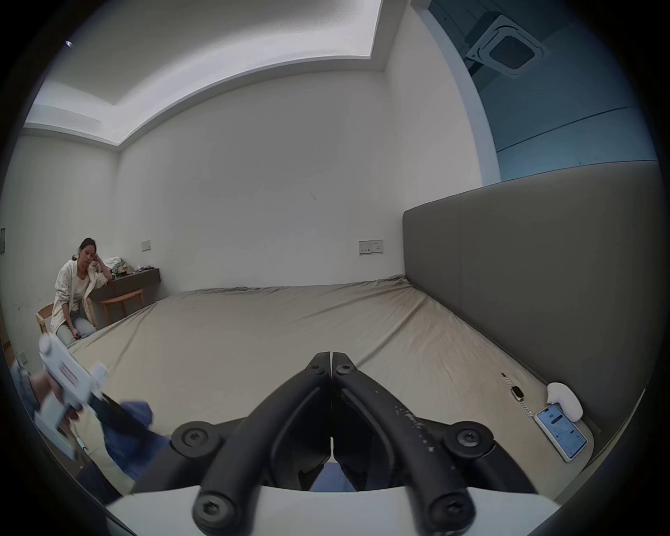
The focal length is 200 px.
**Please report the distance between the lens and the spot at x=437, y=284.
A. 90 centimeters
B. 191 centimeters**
A. 90 centimeters

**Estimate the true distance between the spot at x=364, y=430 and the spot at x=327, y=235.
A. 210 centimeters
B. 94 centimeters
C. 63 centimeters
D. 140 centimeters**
D. 140 centimeters

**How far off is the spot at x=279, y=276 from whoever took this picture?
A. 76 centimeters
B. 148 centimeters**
B. 148 centimeters

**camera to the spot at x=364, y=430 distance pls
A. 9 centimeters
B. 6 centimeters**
B. 6 centimeters

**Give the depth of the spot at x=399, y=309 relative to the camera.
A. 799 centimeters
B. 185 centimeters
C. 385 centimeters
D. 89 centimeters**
D. 89 centimeters

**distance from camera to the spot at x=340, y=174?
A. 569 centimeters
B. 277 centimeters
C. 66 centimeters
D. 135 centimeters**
D. 135 centimeters

